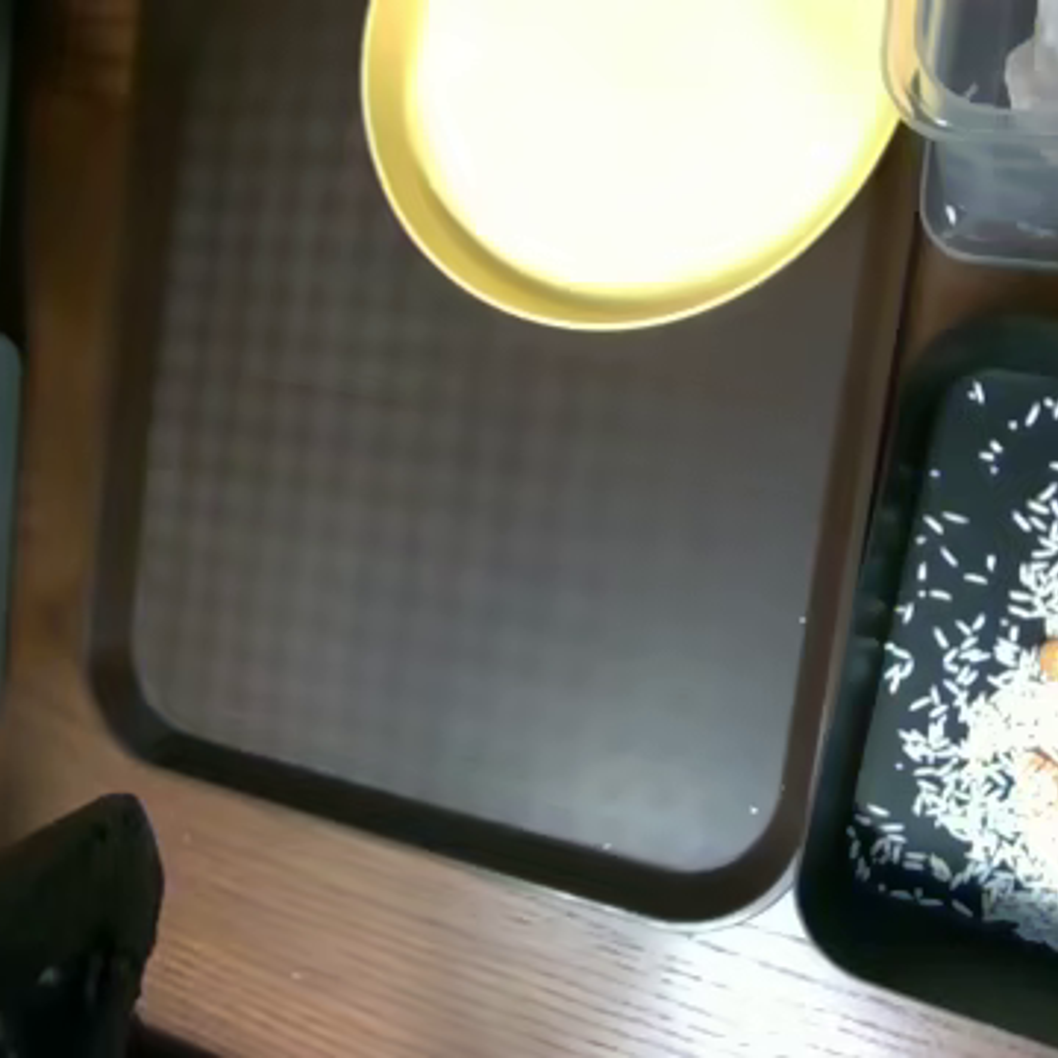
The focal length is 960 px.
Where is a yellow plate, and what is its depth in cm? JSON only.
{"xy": [627, 145], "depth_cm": 31.5}
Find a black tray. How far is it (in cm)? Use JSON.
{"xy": [477, 562], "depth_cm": 33.9}
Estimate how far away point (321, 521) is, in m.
0.361
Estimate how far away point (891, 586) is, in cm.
29.3
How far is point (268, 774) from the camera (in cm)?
37.3
